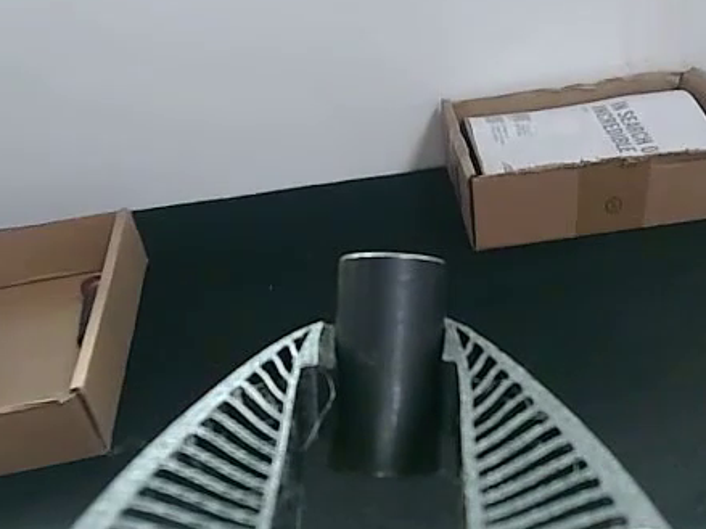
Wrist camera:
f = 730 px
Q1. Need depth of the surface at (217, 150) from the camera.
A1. About 52.0 cm.

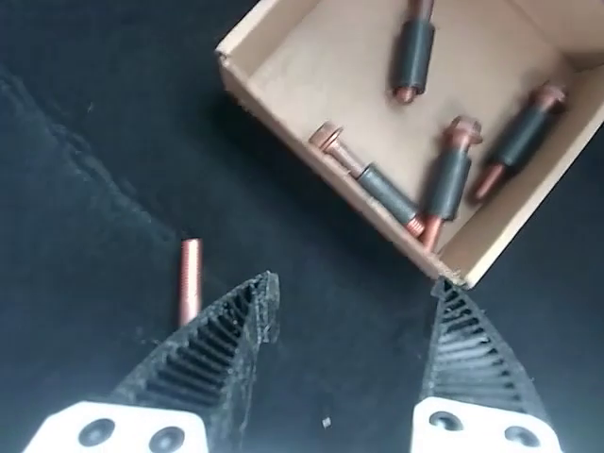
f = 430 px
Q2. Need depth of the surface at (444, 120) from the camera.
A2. About 24.4 cm.

